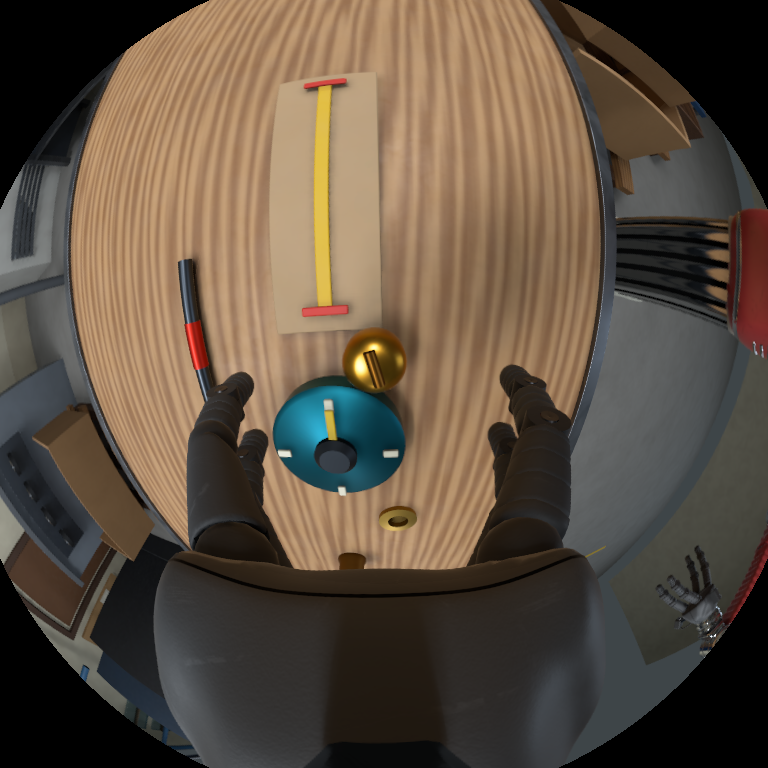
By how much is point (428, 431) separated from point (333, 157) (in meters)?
0.355

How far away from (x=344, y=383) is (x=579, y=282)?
0.337 m

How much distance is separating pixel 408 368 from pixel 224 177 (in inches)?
13.20

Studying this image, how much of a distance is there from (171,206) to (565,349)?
1.890ft

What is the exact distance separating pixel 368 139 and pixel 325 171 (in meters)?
0.061

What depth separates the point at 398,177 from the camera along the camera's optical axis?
0.681 feet

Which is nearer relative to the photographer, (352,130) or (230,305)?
(352,130)

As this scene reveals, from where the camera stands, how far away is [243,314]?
10.36 inches

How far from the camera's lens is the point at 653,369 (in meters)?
1.253

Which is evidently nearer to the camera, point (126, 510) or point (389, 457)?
point (389, 457)

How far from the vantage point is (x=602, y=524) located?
2.204 meters

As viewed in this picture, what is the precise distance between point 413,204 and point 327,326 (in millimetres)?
164

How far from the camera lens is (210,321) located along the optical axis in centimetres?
26.3

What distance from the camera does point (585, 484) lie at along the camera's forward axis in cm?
171.5

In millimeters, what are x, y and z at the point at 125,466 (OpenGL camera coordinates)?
(-630, -201, -365)

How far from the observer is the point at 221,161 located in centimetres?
17.8

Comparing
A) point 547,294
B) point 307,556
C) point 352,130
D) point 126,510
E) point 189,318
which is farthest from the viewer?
point 126,510

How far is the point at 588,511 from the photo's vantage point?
76.89 inches

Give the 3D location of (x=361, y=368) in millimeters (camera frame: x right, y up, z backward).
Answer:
(-22, 15, -243)

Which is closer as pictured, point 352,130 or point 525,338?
point 352,130

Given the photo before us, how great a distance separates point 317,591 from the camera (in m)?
0.026

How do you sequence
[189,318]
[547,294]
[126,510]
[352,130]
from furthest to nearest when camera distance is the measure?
[126,510] → [547,294] → [189,318] → [352,130]

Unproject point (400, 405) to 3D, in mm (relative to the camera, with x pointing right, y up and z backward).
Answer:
(21, -27, -318)
